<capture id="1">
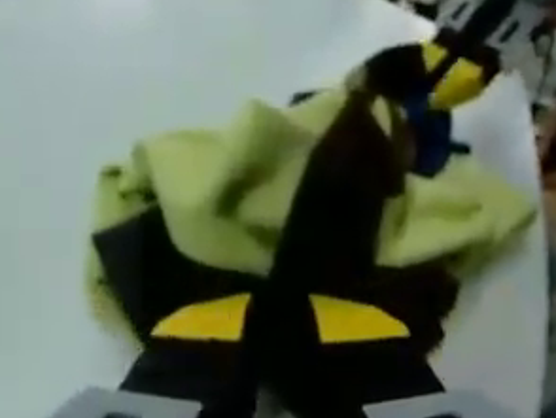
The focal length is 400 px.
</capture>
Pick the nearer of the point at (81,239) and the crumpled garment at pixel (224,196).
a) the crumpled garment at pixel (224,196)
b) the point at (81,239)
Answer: a
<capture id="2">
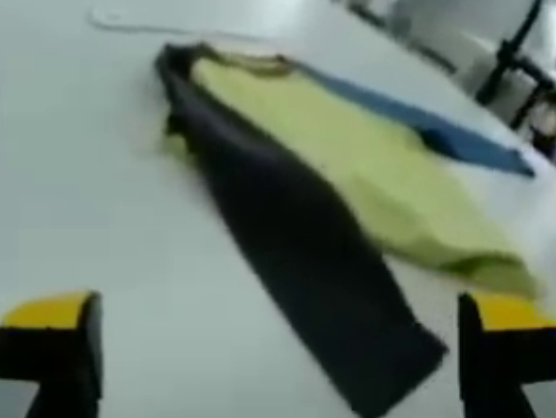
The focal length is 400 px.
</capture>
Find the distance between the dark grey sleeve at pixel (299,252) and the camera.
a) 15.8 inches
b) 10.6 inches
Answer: b
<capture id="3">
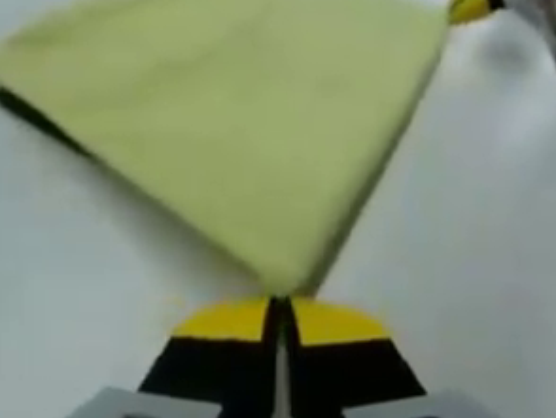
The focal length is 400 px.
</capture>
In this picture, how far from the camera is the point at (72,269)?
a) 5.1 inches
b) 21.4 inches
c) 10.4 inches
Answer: a
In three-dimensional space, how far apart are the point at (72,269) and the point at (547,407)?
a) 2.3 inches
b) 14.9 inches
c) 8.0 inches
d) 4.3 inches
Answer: c
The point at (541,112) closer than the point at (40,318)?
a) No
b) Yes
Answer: a
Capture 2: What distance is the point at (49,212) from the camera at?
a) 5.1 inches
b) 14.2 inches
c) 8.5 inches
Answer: c
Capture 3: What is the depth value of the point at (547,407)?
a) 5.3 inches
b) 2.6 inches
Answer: a
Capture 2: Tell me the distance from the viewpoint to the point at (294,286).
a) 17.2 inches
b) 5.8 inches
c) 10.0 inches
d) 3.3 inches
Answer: c
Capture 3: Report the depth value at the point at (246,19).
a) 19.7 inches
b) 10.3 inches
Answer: b
